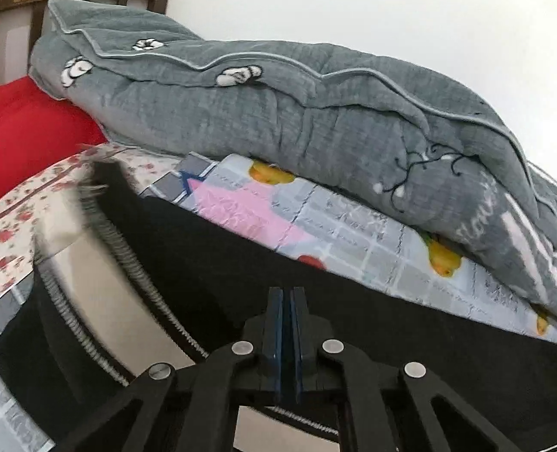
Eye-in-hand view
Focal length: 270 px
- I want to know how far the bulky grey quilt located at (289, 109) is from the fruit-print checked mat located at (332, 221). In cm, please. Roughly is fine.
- They're about 16 cm apart.
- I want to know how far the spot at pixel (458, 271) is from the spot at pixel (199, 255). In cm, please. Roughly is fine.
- They're about 30 cm apart.
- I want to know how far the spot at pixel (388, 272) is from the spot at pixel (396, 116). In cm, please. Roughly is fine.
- They're about 20 cm apart.
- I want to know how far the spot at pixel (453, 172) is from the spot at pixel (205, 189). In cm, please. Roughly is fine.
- They're about 30 cm apart.
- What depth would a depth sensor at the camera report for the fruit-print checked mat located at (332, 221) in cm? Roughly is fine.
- Estimated at 30 cm.
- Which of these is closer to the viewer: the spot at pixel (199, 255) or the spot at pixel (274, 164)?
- Closer: the spot at pixel (199, 255)
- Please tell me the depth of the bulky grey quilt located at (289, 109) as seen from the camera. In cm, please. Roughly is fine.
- Roughly 34 cm from the viewpoint.
